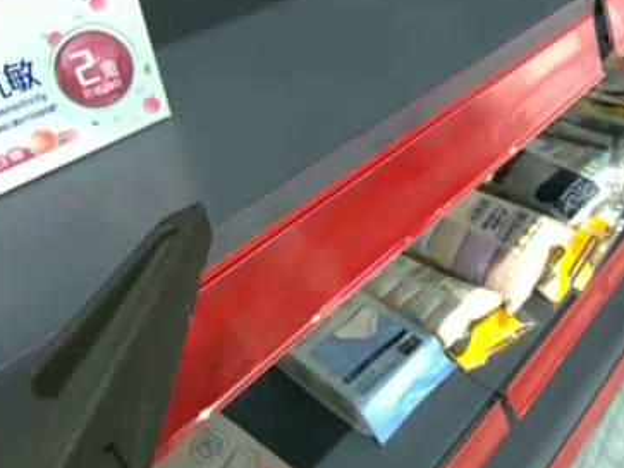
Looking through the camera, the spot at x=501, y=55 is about 26cm away.
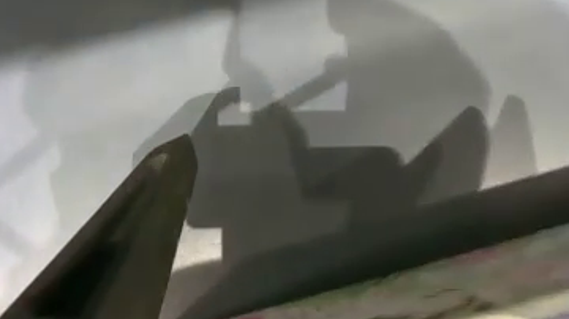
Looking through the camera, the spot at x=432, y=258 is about 17cm away.
